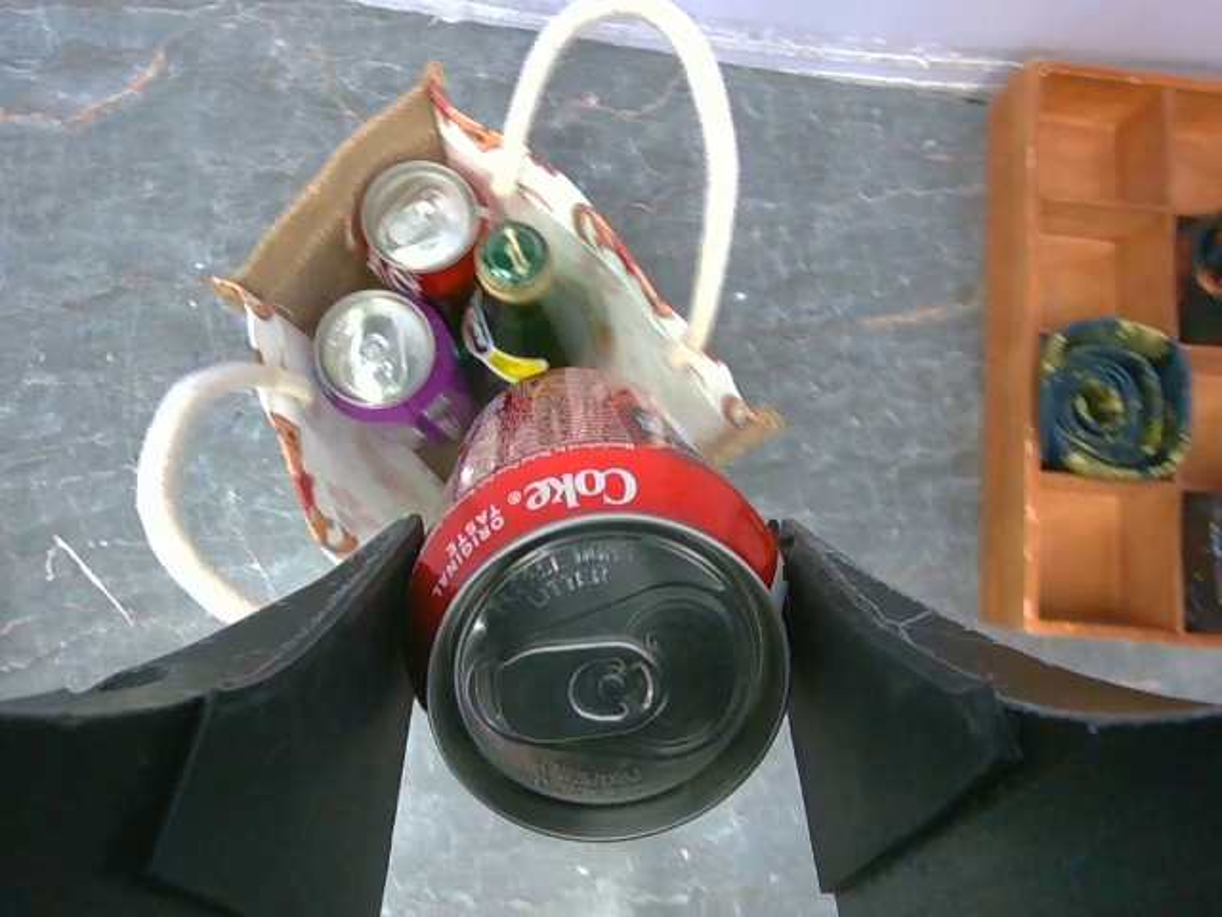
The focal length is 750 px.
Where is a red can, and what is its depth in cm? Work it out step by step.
Position in the image: (422, 218)
Edges: (400, 290), (445, 166)
Size in pixels = √((445 − 400)² + (290 − 166)²) = 132 px
Actual size ≈ 6.2 cm
Distance = focal length × actual size ÷ size in pixels = 750 × 6.2 ÷ 132 = 35.2 cm
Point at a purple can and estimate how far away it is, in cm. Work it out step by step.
Position in the image: (384, 348)
Edges: (324, 390), (455, 351)
Size in pixels = √((455 − 324)² + (390 − 351)²) = 137 px
Actual size ≈ 6.2 cm
Distance = focal length × actual size ÷ size in pixels = 750 × 6.2 ÷ 137 = 33.9 cm
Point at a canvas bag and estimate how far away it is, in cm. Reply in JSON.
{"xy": [358, 482], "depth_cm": 36.5}
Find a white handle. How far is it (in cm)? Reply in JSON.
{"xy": [684, 37], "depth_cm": 22.7}
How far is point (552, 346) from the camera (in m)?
0.339
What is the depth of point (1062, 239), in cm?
48.2
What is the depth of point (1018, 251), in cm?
44.6
